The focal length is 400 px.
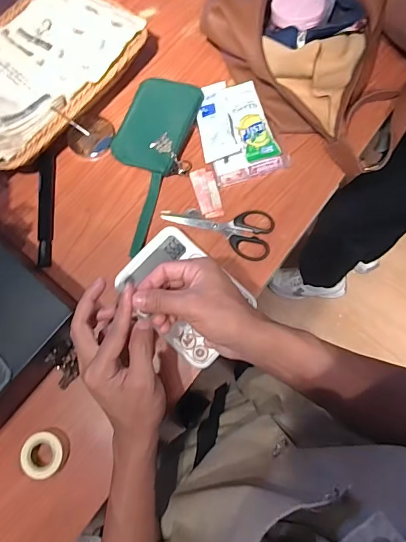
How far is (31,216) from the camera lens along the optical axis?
0.542m

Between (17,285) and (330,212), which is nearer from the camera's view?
(17,285)

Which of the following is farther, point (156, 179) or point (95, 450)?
point (156, 179)

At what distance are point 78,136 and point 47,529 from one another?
0.493m

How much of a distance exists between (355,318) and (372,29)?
1.072 metres

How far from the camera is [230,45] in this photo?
510mm

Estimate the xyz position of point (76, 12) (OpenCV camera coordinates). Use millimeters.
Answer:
(-176, -361, 514)

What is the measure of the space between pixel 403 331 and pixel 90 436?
1.210 m

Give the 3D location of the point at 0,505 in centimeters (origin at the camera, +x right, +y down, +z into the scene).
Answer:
(-22.5, 25.6, 47.1)

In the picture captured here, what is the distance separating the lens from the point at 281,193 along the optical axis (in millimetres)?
544

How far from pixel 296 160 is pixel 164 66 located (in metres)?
0.258

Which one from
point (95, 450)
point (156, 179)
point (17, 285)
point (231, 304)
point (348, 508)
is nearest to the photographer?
point (348, 508)

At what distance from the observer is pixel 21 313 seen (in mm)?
428

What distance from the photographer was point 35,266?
0.513m

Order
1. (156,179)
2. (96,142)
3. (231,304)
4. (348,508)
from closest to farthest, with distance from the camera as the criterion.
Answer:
(348,508), (231,304), (156,179), (96,142)

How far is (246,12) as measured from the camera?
1.612 feet

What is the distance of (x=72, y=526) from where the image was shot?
1.547 ft

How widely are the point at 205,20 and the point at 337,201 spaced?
553 mm

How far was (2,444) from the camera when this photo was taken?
0.484 meters

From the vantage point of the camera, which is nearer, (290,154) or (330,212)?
(290,154)

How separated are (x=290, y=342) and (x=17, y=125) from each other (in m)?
0.414

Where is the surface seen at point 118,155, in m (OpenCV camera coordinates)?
(-0.121, -0.166, 0.547)

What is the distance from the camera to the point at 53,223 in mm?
538
